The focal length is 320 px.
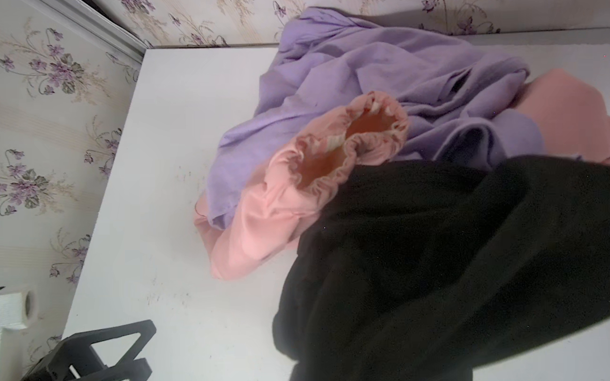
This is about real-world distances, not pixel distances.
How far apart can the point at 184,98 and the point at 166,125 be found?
0.060 metres

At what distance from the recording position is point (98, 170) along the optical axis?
2.326 feet

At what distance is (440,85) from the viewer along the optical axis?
299mm

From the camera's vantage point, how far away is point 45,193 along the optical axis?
63.4 centimetres

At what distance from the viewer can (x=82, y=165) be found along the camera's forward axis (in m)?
0.683

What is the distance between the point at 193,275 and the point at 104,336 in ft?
0.601

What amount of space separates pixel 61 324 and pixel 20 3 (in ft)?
1.917

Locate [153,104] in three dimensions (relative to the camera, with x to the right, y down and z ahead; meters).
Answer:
(-0.302, -0.161, 0.647)

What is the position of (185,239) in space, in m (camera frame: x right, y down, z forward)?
(-0.198, 0.078, 0.535)

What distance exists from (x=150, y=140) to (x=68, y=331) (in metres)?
0.391

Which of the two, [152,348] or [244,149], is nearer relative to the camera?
[244,149]

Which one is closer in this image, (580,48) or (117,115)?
(580,48)

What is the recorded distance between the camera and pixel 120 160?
661mm

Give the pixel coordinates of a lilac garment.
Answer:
(368, 80)

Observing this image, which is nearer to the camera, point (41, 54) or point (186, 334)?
point (186, 334)

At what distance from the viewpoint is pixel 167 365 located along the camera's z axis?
19.64 inches

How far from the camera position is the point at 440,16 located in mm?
402

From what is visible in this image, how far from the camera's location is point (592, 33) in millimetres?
339
